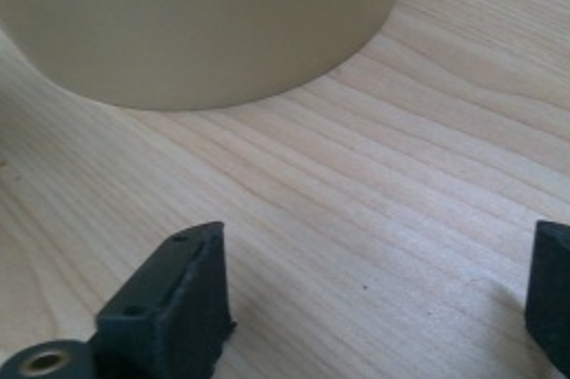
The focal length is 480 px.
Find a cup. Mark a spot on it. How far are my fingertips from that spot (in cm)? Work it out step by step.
Where the fingertips would meet: at (374, 247), depth: about 11.2 cm
Cup: at (165, 32), depth: about 11.3 cm
Forward = object depth - fingertip depth = 11.3 - 11.2 = 0.1 cm
Right of the fingertips: about -4.9 cm
Down from the fingertips: about -5.1 cm
Distance = sqrt(forward^2 + right^2 + down^2) = sqrt(0.1^2 + (-4.9)^2 + (-5.1)^2) = 7.1 cm
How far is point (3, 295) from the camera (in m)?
0.108
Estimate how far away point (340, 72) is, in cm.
14.3
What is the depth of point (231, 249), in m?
0.114
